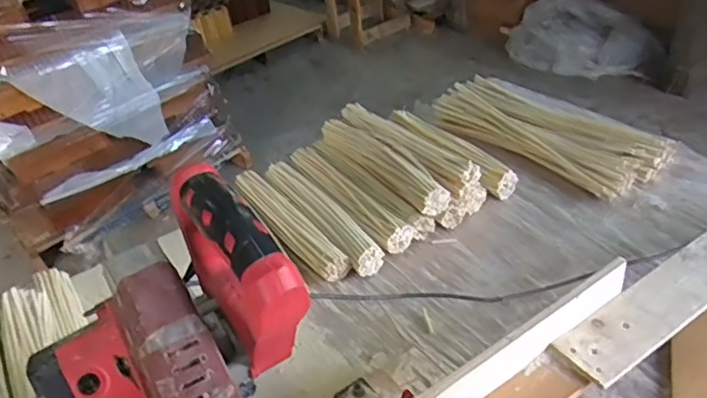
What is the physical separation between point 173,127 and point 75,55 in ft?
1.60

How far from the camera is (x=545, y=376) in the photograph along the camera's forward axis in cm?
68.0

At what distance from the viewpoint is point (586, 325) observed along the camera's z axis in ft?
2.34

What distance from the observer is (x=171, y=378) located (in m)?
0.37

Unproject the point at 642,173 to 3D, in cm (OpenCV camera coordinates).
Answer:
(55.0, -4.9, 112.2)

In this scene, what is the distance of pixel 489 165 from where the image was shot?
3.782ft

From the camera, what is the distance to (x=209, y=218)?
0.41m

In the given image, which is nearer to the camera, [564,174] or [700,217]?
[700,217]

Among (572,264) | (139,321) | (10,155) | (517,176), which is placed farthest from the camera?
(10,155)

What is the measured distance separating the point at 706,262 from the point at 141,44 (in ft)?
6.58

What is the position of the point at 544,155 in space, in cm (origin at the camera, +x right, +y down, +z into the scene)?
(39.4, -9.0, 121.1)

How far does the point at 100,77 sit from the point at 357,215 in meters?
1.43

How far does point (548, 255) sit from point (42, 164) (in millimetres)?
1879

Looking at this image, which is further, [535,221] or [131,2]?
[131,2]

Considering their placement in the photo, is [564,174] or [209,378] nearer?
[209,378]

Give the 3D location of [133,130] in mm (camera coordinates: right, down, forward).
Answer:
(-870, -270, 2330)

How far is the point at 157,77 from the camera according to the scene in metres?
2.25

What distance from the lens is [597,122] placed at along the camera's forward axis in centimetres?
122.5

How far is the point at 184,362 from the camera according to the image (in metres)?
0.38

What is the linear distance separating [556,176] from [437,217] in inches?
10.97

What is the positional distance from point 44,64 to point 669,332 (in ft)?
6.57

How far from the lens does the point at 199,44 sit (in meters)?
2.40

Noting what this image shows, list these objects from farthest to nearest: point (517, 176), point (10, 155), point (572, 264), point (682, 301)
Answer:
point (10, 155)
point (517, 176)
point (572, 264)
point (682, 301)
